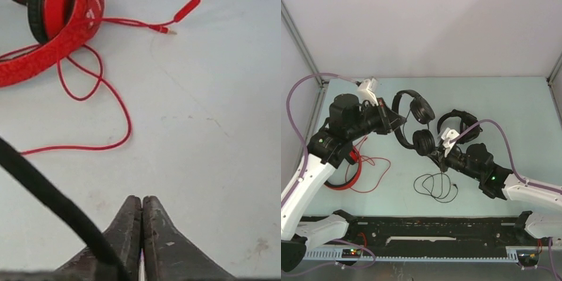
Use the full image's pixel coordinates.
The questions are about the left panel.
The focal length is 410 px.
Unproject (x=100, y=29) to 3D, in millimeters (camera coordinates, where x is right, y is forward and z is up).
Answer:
(-48, 490, 132)

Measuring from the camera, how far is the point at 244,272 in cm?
32.4

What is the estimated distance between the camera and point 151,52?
1.532ft

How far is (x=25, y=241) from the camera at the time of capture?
0.341 meters

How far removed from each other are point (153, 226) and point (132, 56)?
1.230 feet

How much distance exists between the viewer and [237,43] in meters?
0.474

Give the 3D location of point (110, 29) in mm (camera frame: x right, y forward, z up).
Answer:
(-35, 490, 132)

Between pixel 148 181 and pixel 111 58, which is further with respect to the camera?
pixel 111 58

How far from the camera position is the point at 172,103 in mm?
424

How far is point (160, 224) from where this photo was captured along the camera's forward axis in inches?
4.36

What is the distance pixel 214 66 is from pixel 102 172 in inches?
7.04

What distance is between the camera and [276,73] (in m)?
0.447

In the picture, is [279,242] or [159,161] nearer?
[279,242]

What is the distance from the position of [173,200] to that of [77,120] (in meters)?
0.130

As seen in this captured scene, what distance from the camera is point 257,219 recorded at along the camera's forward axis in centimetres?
35.1

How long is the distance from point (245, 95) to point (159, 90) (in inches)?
3.61

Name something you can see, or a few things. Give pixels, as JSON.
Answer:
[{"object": "red headphones", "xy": [24, 25]}]
